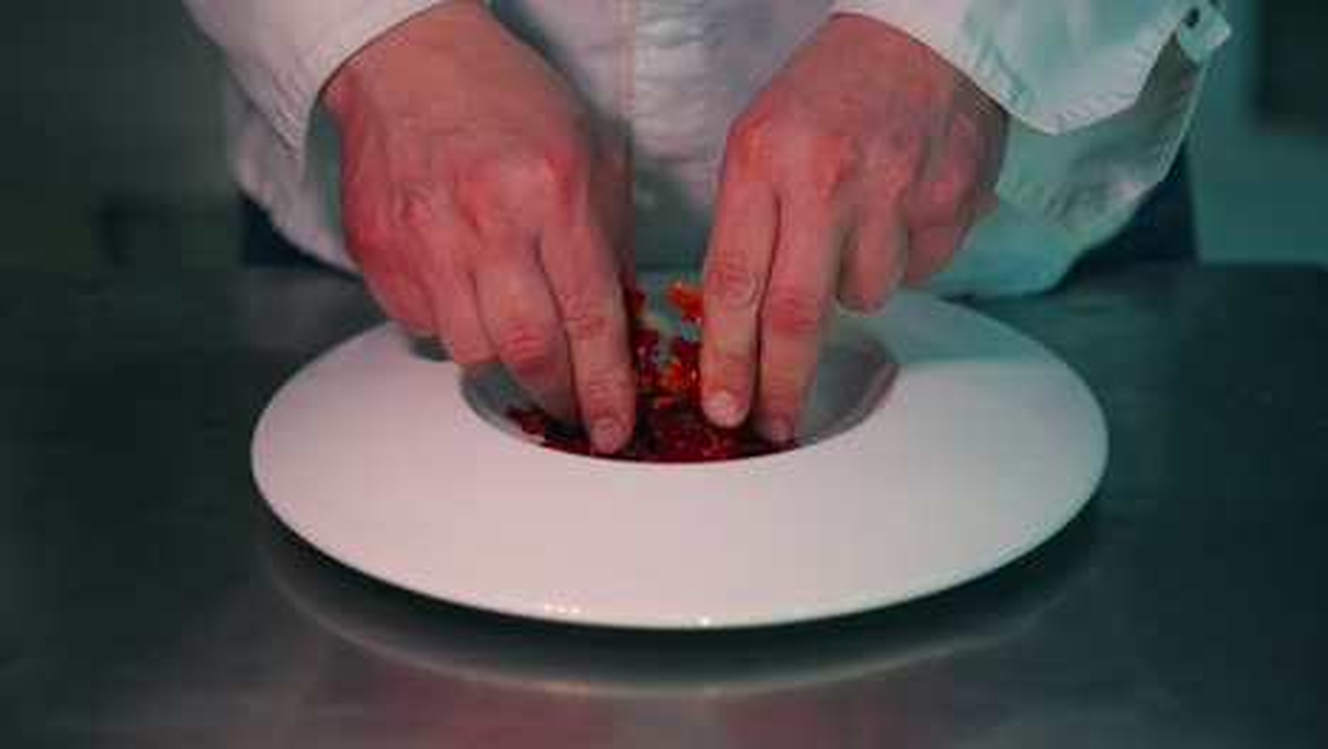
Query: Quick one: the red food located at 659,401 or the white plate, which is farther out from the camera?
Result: the red food
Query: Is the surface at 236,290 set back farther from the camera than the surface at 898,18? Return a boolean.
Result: true
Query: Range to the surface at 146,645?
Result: 78.6 cm
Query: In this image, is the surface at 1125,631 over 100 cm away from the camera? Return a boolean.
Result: false
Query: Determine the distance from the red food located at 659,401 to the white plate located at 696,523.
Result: 13.7 cm
